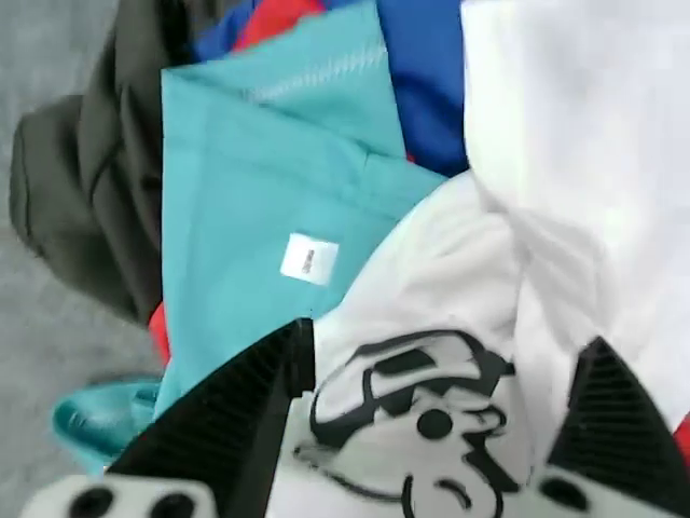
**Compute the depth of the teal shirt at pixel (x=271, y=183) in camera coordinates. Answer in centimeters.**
17 cm.

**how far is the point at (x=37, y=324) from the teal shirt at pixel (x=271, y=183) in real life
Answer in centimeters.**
They're about 12 cm apart.

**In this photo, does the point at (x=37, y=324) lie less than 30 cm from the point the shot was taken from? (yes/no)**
yes

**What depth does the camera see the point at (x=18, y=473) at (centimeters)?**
Approximately 21 cm.

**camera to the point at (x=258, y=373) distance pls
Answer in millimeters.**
107 mm, roughly.

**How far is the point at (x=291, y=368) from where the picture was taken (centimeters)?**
Around 12 cm.

